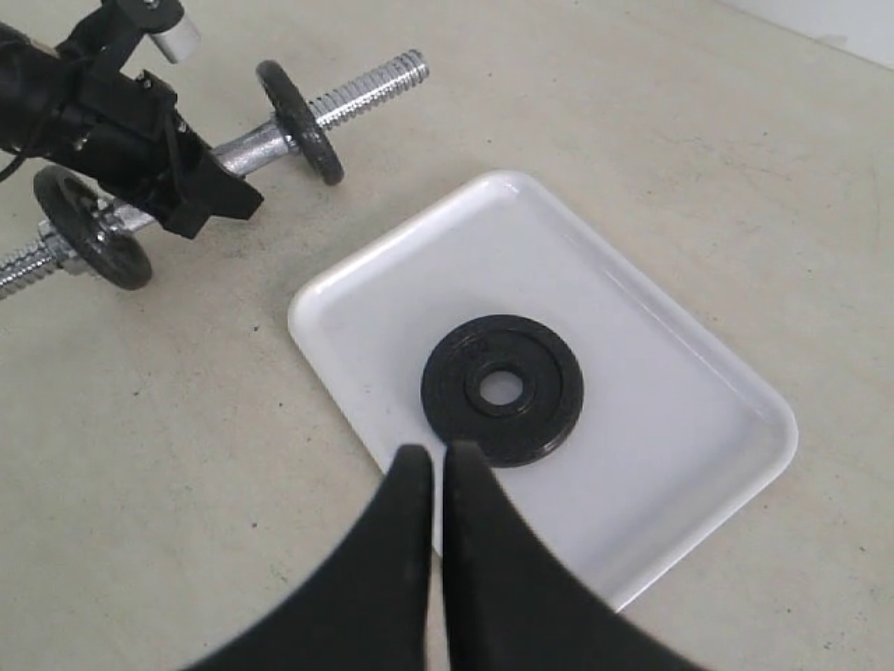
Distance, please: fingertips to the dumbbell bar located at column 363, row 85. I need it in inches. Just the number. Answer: 14.8
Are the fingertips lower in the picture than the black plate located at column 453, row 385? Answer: yes
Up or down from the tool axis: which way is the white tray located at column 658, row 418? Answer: down
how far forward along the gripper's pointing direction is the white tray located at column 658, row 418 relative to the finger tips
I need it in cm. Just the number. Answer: 23.3
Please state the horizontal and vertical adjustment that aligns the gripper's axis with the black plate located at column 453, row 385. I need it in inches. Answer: right by 0.3, down by 4.2
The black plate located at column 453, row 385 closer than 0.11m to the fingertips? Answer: no
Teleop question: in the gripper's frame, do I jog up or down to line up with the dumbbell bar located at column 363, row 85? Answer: up
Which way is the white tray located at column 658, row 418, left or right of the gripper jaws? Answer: right
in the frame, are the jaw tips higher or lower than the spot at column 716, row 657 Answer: higher
